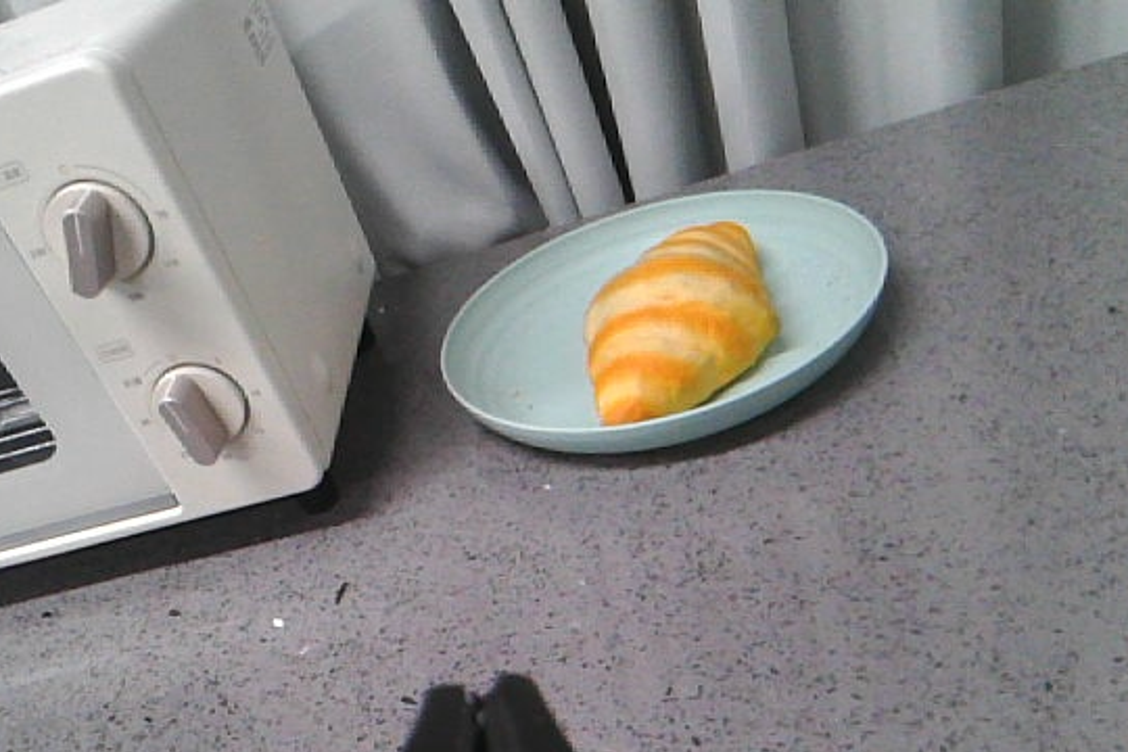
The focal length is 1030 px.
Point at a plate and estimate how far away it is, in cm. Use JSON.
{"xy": [512, 354], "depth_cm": 50.5}
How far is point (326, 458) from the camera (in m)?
0.433
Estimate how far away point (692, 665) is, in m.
0.332
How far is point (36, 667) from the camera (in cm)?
43.4
